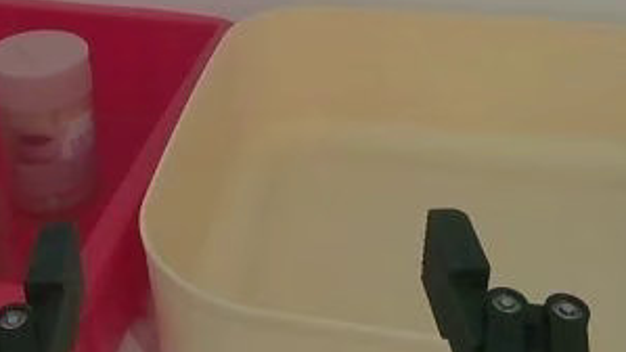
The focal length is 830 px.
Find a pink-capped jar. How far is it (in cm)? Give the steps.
Position in the image: (38, 74)
Opposite edges: (34, 33), (54, 210)
Size in pixels = sqrt((54 - 34)^2 + (210 - 33)^2) = 178 px
Real size ≈ 8.6 cm
Distance from the camera = focal length * real size / size in pixels = 830 * 8.6 / 178 = 40.1 cm
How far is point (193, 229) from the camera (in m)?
0.351
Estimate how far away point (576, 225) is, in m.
0.391
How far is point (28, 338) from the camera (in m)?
0.142
